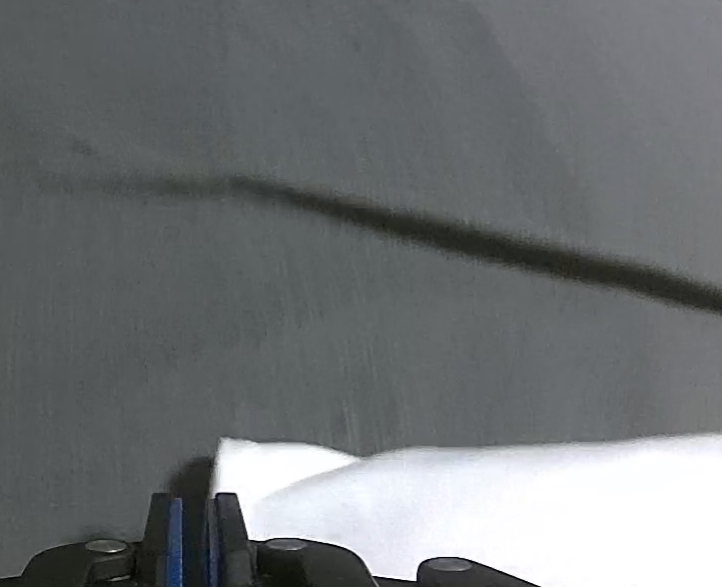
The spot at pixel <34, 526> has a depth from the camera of 7.1 inches.
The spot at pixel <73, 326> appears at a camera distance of 8.9 inches.
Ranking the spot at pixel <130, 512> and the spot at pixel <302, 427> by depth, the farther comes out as the spot at pixel <302, 427>.
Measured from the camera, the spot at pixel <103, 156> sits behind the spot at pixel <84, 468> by 3.4 inches.
